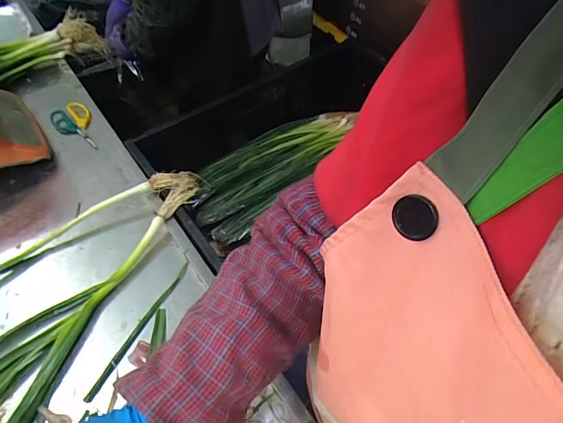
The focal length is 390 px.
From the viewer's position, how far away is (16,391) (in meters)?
0.538

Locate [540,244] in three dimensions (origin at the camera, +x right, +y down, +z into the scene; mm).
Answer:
(114, 14, 172)

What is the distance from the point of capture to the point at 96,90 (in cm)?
130.9

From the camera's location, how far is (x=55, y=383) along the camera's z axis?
1.770 feet

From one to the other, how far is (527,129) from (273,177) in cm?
63.4

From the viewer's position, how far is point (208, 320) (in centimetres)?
31.7

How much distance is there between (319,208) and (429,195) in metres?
0.149

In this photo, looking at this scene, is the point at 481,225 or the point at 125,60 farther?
the point at 125,60

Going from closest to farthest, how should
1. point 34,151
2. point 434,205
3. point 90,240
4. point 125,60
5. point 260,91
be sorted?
point 434,205 < point 90,240 < point 34,151 < point 260,91 < point 125,60

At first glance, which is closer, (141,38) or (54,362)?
(54,362)

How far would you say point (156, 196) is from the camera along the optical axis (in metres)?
0.703

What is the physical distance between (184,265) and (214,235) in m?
0.126

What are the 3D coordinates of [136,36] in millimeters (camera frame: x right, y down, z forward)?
(-305, -369, 829)

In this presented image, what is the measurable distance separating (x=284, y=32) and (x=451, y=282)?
1.445 m

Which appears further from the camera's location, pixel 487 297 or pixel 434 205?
pixel 434 205

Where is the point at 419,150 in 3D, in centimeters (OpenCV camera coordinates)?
(7.7, -3.4, 21.8)

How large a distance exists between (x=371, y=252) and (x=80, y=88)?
995 millimetres

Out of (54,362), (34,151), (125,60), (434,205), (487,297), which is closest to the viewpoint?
(487,297)

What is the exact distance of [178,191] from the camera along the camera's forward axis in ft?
2.209

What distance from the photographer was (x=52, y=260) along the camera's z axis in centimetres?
65.9

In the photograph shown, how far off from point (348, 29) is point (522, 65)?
3.379 ft

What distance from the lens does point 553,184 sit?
161 mm

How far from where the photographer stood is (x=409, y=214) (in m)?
0.208
